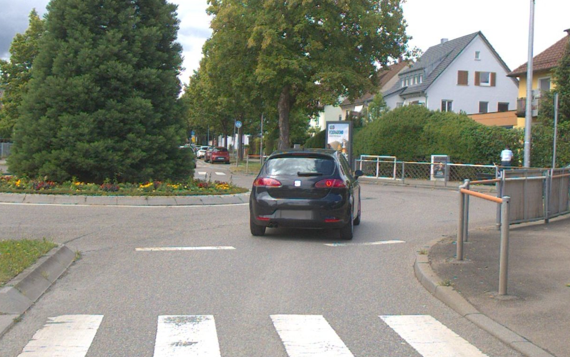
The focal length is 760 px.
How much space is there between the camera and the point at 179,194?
20.4m

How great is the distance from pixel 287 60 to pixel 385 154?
824 cm

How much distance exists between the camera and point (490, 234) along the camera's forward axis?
41.6 ft

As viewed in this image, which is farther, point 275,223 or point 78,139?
point 78,139

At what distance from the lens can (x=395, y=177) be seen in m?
36.8

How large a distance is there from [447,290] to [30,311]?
13.6 ft

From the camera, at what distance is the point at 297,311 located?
283 inches

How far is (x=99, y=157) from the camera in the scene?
2168 centimetres

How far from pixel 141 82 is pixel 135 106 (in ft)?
3.58

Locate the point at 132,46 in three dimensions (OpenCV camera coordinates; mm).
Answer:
(-4614, -3790, 22680)

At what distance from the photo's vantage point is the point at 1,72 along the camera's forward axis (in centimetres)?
4830

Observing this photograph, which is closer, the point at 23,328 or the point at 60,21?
the point at 23,328

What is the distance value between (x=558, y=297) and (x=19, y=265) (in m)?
5.73

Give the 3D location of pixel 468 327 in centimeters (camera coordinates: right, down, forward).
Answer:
(157, 121, 664)

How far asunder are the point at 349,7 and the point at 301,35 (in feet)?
10.3

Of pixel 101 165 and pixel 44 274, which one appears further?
pixel 101 165

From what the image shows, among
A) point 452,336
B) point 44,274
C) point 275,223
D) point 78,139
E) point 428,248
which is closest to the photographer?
point 452,336

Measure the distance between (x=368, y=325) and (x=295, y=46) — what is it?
39.6 m

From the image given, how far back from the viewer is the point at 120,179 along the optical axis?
2356cm

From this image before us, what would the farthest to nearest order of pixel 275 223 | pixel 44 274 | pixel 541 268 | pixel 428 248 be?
1. pixel 275 223
2. pixel 428 248
3. pixel 541 268
4. pixel 44 274

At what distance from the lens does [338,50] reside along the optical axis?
150 feet

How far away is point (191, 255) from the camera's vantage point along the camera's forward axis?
10488mm

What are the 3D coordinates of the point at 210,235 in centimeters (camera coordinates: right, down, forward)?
(-126, 90, 1274)
